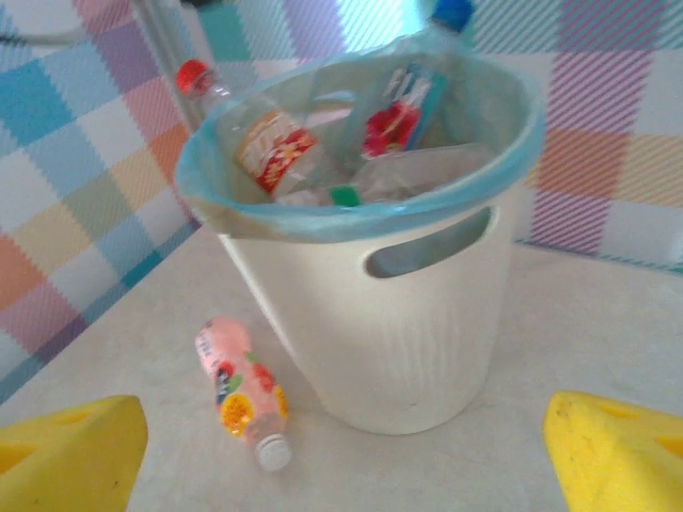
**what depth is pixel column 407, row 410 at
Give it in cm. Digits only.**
38.4

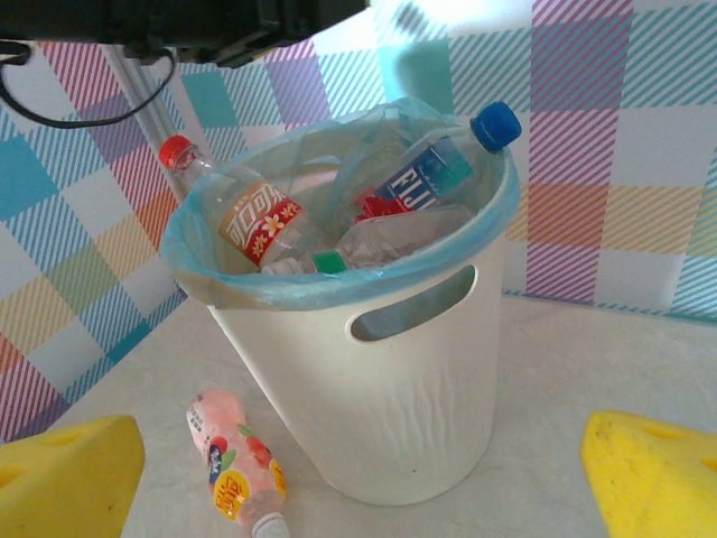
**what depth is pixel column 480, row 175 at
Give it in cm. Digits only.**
35.6

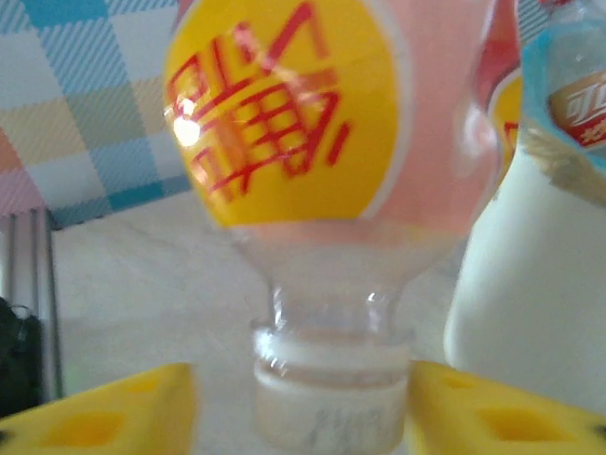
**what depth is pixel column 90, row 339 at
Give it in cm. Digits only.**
47.8

